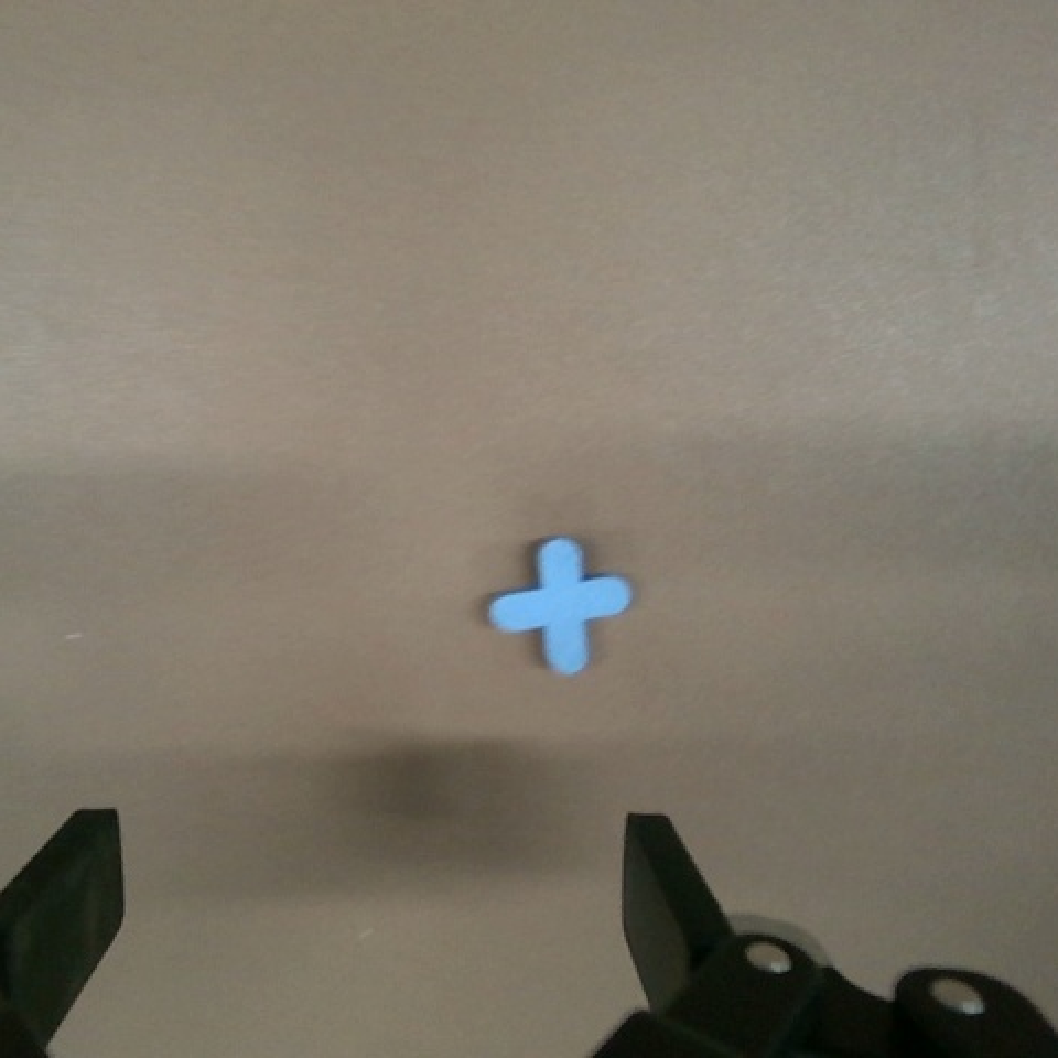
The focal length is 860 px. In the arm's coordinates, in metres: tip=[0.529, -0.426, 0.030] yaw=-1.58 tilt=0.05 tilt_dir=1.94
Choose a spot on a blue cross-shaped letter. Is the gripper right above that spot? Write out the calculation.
Blue cross-shaped letter: pixel (563, 600)
Where the gripper would land: (389, 786)
Error right in the image ≈ 0.040 m
Error up in the image ≈ 0.046 m
Image right, in the arm's axes = (cos(yaw), sin(yaw)) = (cos(-1.58), sin(-1.58)) = (-0.009, -1.000)
Image up, in the arm's axes = (-sin(yaw), cos(yaw)) = (1.000, -0.009)
Move = error right × image right + error up × image up = 0.040 × (-0.009, -1.000) + 0.046 × (1.000, -0.009) = (0.046, -0.040) m
New position = tip + move = (0.529, -0.426) + (0.046, -0.040) = (0.575, -0.466) m
Distance to move = √(0.046² + (-0.040)²) = 0.061 m
Lined up (within 0.02 m)? 0.061 ≥ 0.02, so no
